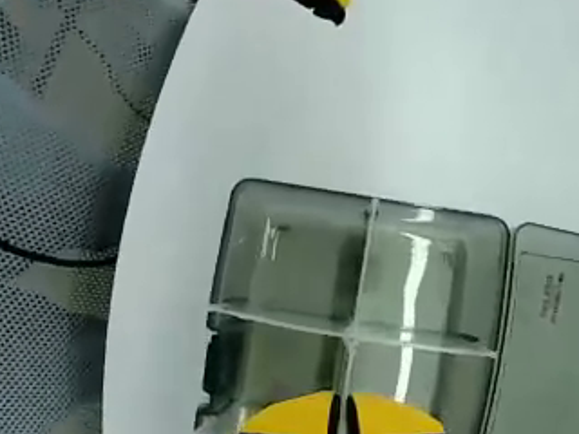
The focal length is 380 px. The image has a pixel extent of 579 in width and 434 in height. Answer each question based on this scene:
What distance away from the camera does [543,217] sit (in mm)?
179

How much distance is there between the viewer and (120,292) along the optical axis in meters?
0.202

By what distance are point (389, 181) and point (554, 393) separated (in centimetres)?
14.2

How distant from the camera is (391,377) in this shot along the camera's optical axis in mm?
172

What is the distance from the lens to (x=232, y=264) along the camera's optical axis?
15.8cm

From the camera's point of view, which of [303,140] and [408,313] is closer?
[408,313]

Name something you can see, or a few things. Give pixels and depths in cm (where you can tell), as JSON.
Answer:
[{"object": "grey fixture", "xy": [444, 246], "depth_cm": 18.1}, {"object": "clear divider", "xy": [346, 328]}]

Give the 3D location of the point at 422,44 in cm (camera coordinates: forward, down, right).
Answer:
(21.0, -10.9, 8.0)

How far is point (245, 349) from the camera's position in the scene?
18.3 cm

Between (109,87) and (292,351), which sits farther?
(109,87)

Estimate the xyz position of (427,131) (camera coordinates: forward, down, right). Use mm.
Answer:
(198, -48, 76)

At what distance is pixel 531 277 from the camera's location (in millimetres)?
146

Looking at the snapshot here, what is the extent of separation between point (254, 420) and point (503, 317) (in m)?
0.107

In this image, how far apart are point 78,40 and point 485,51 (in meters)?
0.254

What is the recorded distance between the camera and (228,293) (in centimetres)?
15.7

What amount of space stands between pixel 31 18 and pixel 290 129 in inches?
6.75

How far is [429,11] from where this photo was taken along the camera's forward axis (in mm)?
215
